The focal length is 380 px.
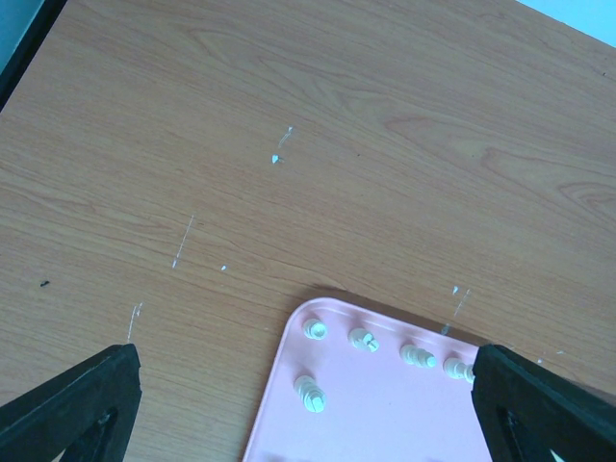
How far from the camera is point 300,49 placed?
0.36 m

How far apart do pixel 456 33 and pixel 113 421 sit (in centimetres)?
45.9

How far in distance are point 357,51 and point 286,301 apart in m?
0.26

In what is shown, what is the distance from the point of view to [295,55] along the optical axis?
36.3 cm

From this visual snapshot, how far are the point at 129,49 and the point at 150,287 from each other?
0.21 meters

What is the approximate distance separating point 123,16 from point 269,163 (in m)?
0.19

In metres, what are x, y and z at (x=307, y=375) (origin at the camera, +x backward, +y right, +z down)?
(-0.309, 0.003, 0.117)

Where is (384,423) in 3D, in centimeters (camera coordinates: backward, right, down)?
(-31.5, 6.8, 16.1)

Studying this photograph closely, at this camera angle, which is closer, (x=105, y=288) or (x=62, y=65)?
(x=105, y=288)

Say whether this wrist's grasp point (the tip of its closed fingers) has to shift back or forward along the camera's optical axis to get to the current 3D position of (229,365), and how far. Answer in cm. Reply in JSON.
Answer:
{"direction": "forward", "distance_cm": 20.9}

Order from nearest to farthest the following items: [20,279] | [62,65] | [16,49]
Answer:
[20,279]
[62,65]
[16,49]

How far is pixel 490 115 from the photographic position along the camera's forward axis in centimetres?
39.1

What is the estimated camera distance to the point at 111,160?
1.034ft

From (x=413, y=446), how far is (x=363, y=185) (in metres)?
0.23

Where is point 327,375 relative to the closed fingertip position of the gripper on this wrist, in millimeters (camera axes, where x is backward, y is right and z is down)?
(-218, 19, 85)

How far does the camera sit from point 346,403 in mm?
312

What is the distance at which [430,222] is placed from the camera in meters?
0.36

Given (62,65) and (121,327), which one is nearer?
(121,327)

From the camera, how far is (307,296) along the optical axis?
0.33 m

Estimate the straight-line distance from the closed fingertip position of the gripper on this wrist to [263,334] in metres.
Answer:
0.23

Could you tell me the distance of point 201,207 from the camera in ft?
1.06

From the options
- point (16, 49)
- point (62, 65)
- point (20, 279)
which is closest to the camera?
point (20, 279)

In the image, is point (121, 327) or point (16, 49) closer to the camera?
point (121, 327)

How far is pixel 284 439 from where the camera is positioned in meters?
0.30

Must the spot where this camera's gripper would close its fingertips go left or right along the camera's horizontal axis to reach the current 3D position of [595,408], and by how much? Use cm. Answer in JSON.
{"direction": "right", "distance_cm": 4.7}

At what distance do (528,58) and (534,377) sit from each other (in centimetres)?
45.7

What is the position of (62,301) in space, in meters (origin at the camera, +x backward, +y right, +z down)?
(-0.290, -0.188, 0.053)
